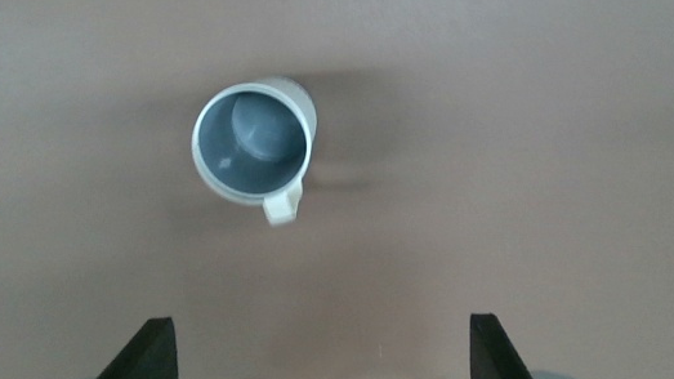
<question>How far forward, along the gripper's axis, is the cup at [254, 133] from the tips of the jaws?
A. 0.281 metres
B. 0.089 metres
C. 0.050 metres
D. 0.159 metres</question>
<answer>A.</answer>
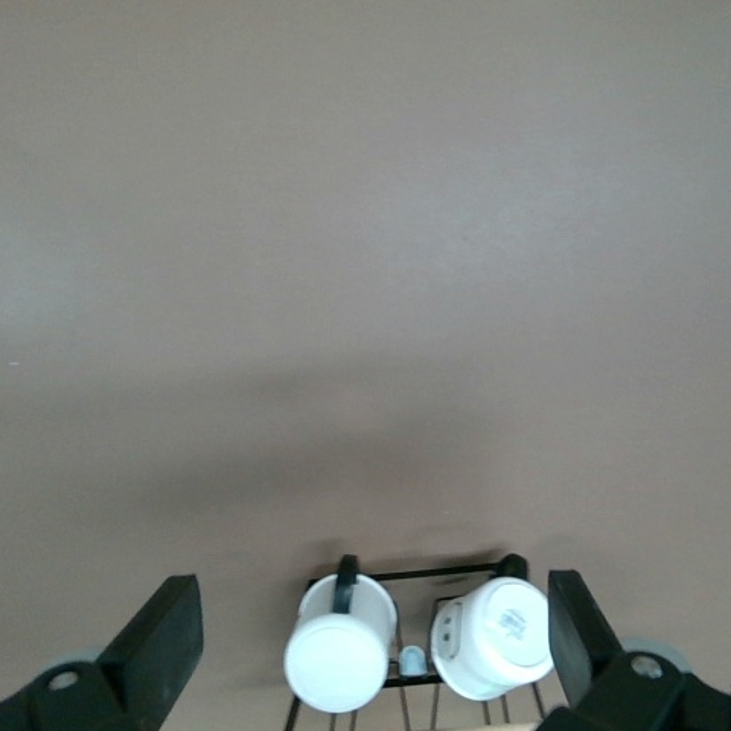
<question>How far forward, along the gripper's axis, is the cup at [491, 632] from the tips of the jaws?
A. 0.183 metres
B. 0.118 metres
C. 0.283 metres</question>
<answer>C.</answer>
